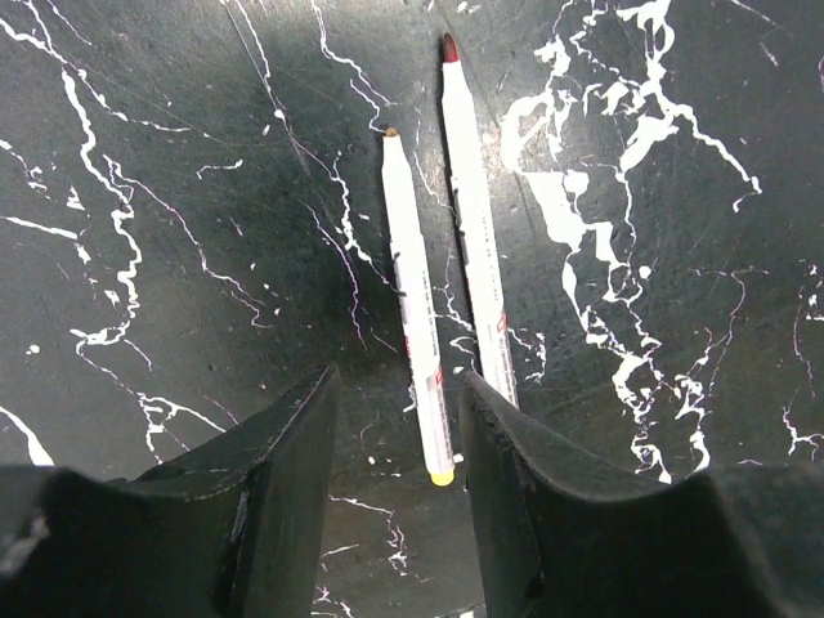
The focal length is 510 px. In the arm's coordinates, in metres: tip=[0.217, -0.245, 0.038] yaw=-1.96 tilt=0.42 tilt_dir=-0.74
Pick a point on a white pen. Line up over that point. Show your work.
White pen: pixel (470, 192)
Spot straight below the gripper: (387, 336)
Offset right in the picture ~ 0.023 m
Offset up in the picture ~ 0.049 m
Picture right, in the arm's axes = (cos(yaw), sin(yaw)) = (cos(-1.96), sin(-1.96)) = (-0.379, -0.925)
Picture up, in the arm's axes = (-sin(yaw), cos(yaw)) = (0.925, -0.379)
Move = offset right * picture right + offset up * picture up = 0.023 * (-0.379, -0.925) + 0.049 * (0.925, -0.379) = (0.037, -0.040) m
Goal = tip + move = (0.217, -0.245) + (0.037, -0.040) = (0.254, -0.285) m
Distance to move = sqrt(0.037**2 + (-0.040)**2) = 0.054 m
Already lined up (within 0.02 m)? 0.054 >= 0.02, so no
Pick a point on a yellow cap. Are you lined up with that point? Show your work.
Yellow cap: pixel (442, 479)
Spot straight below the gripper: (387, 336)
Offset right in the picture ~ 0.019 m
Offset up in the picture ~ -0.060 m
Picture right, in the arm's axes = (cos(yaw), sin(yaw)) = (cos(-1.96), sin(-1.96)) = (-0.379, -0.925)
Picture up, in the arm's axes = (-sin(yaw), cos(yaw)) = (0.925, -0.379)
Move = offset right * picture right + offset up * picture up = 0.019 * (-0.379, -0.925) + (-0.060) * (0.925, -0.379) = (-0.063, 0.005) m
Goal = tip + move = (0.217, -0.245) + (-0.063, 0.005) = (0.154, -0.240) m
Distance to move = sqrt((-0.063)**2 + 0.005**2) = 0.063 m
Lined up (within 0.02 m)? 0.063 >= 0.02, so no
